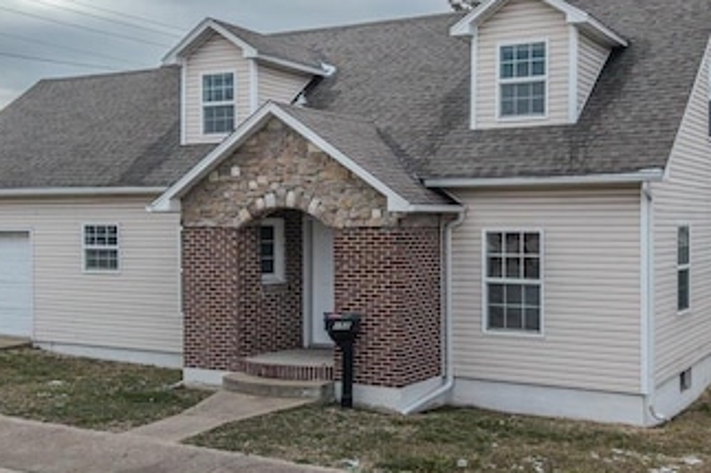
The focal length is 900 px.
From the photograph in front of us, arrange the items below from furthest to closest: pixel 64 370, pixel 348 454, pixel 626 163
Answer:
1. pixel 64 370
2. pixel 626 163
3. pixel 348 454

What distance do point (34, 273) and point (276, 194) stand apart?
696 centimetres

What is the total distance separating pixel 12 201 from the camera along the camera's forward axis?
17.4 m

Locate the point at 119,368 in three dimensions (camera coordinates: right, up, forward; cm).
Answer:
(-389, -219, 1516)

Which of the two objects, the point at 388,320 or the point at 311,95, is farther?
the point at 311,95

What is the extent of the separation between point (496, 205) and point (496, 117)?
145 cm

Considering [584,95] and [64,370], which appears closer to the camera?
[584,95]

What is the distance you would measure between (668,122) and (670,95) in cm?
65

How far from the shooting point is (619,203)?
37.4 ft

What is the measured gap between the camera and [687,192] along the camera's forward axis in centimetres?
1308

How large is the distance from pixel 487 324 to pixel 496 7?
176 inches

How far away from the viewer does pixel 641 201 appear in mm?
11213

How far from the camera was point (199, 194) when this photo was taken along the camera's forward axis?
13.0 metres

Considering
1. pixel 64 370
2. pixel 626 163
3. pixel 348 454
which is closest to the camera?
pixel 348 454

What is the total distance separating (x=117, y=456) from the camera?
9365 millimetres

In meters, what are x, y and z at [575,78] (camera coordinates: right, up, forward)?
(3.04, 2.18, 12.32)

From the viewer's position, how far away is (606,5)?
14789 mm

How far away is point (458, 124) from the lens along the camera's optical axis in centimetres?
1347

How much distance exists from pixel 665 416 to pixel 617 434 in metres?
1.63

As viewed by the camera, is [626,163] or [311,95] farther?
[311,95]

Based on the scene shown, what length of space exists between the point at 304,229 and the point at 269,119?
2.24 metres

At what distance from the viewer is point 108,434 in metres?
10.2

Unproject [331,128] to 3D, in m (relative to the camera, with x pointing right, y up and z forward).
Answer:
(-0.32, 1.47, 12.35)
